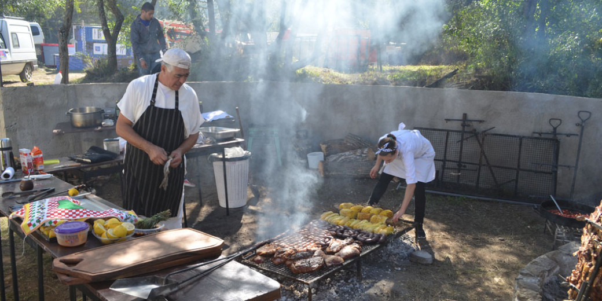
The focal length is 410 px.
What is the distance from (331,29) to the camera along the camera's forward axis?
1337 centimetres

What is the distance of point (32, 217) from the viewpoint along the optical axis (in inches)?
112

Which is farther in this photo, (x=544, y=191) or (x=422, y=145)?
(x=544, y=191)

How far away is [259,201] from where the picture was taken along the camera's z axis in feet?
25.3

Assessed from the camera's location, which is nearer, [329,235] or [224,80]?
[329,235]

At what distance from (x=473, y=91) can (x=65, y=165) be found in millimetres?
7144

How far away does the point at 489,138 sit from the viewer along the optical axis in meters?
8.05

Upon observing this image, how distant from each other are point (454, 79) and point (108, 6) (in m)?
10.2

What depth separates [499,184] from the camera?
25.9ft

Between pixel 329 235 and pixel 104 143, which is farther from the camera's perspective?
pixel 104 143

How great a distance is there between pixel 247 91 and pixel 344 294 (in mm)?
7218

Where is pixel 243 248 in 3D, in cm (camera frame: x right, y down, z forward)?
(-78, 134, 563)

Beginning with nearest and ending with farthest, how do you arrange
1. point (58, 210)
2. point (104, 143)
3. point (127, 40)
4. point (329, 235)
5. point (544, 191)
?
point (58, 210) → point (329, 235) → point (104, 143) → point (544, 191) → point (127, 40)

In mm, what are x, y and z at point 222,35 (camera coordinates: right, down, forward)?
(-2357, -3453, 12375)

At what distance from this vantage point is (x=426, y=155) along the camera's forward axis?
5.64m

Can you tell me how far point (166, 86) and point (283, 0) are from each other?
872cm

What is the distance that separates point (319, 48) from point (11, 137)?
9.15m

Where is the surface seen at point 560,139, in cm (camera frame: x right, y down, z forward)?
(470, -20, 746)

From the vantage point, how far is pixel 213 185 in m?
8.65

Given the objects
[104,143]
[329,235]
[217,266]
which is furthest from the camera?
[104,143]

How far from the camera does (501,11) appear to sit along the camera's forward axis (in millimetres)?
9164

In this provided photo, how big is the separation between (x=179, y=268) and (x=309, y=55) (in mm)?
11050

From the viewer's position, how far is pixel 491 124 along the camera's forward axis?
808cm
